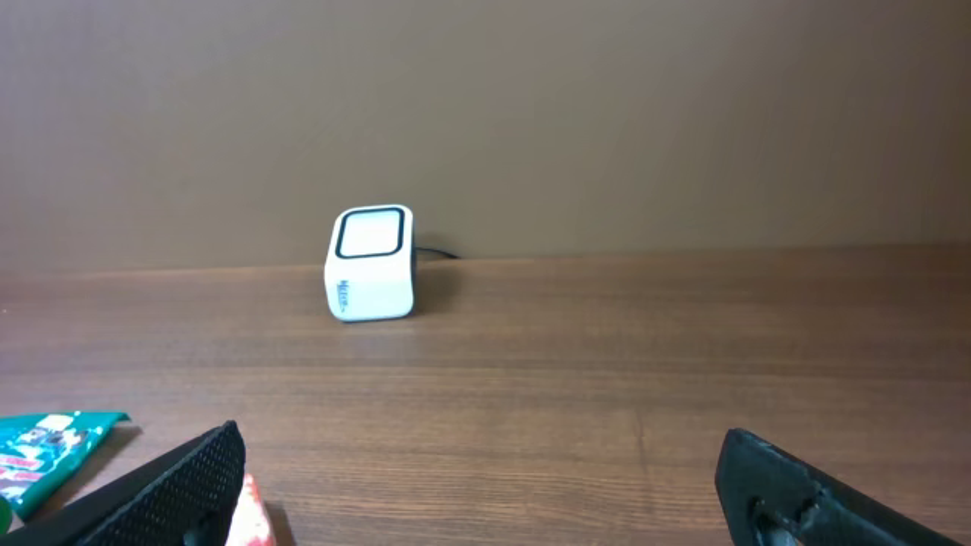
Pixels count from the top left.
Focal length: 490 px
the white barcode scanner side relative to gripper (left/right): left
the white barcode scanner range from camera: 50.2cm
